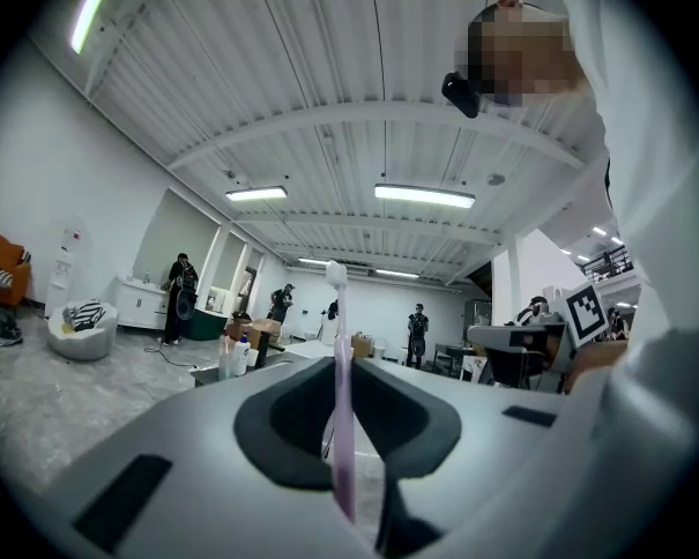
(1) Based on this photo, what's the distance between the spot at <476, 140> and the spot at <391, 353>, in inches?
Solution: ~202.3 inches
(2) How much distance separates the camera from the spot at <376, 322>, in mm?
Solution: ~5098 millimetres
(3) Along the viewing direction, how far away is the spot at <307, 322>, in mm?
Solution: ~5174 millimetres
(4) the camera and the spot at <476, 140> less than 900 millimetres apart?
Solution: no
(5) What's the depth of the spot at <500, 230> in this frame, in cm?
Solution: ~240.2 centimetres
